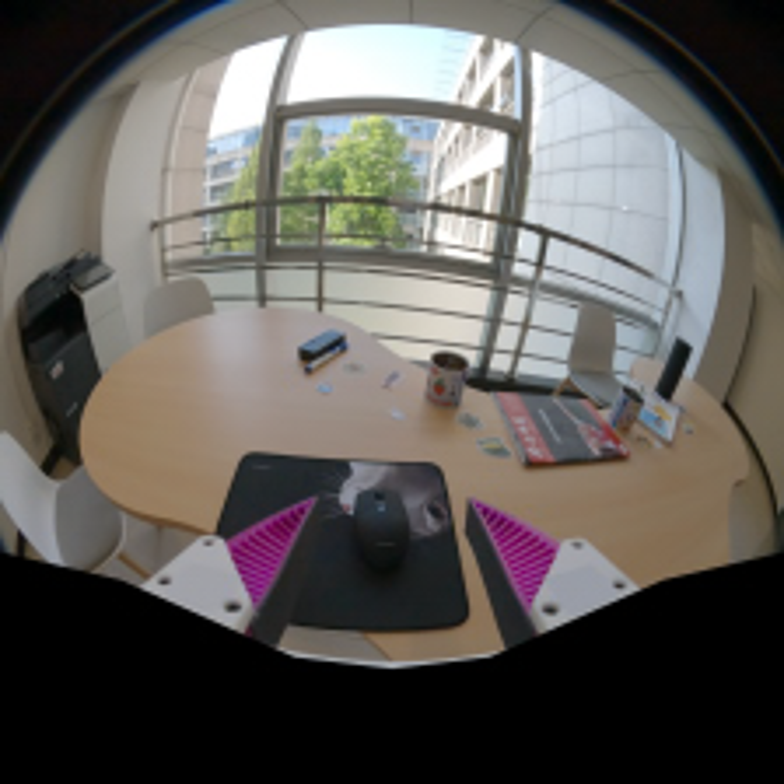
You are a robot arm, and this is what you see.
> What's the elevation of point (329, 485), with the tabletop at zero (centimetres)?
0.0cm.
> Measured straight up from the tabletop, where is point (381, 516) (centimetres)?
4.9cm.
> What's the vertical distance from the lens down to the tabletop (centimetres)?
33.9cm.
